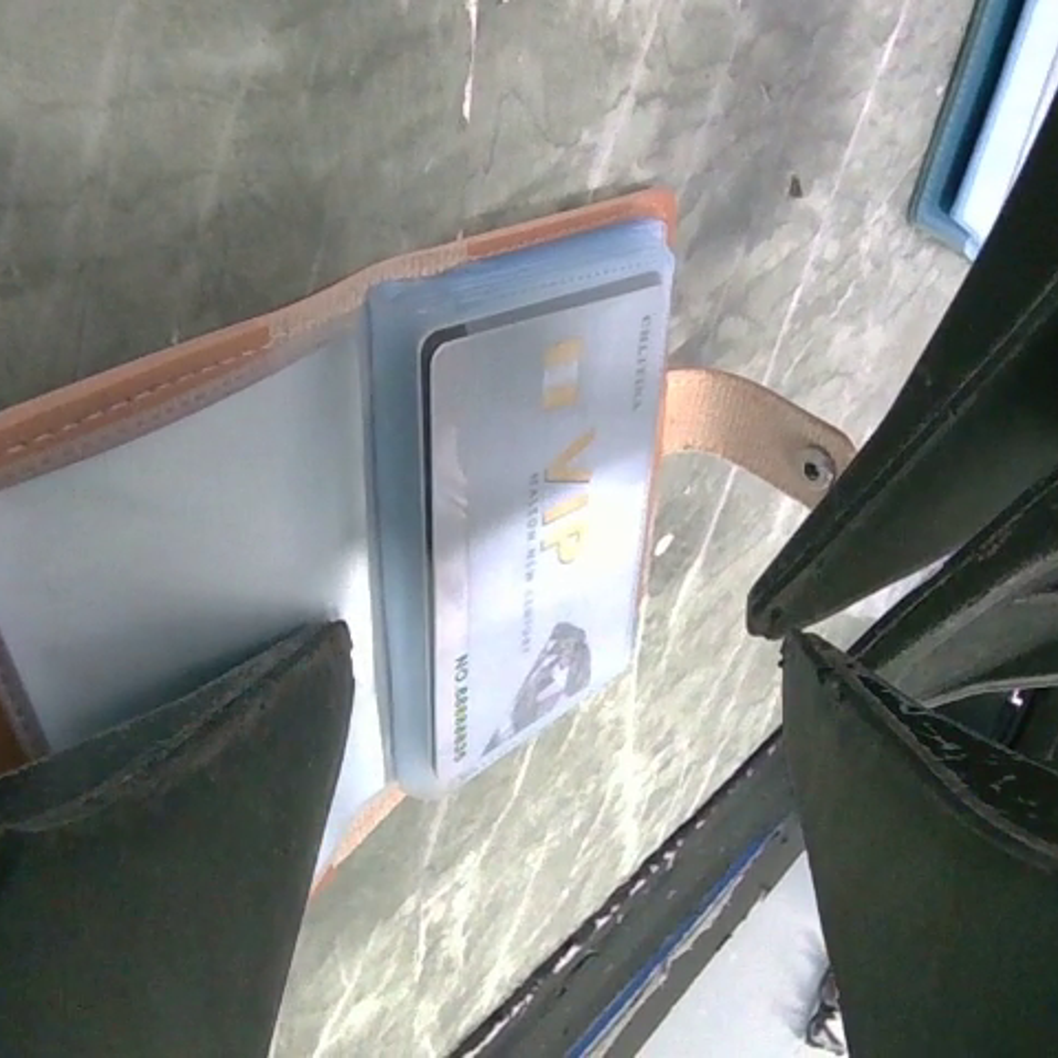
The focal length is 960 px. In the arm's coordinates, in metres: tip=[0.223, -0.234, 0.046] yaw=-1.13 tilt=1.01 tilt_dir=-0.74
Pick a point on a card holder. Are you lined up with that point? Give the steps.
Card holder: at (12, 585)
Spot straight below the gripper: (463, 600)
Gap right in the picture ~ -0.063 m
Gap up in the picture ~ 0.036 m
Picture right, in the arm's axes = (cos(yaw), sin(yaw)) = (cos(-1.13), sin(-1.13)) = (0.427, -0.904)
Picture up, in the arm's axes = (-sin(yaw), cos(yaw)) = (0.904, 0.427)
Move = gap right * picture right + gap up * picture up = -0.063 * (0.427, -0.904) + 0.036 * (0.904, 0.427) = (0.006, 0.072) m
Target = tip + move = (0.223, -0.234) + (0.006, 0.072) = (0.229, -0.162) m
Length of the move = sqrt(0.006**2 + 0.072**2) = 0.072 m
Lined up (within 0.02 m)? 0.072 >= 0.02, so no
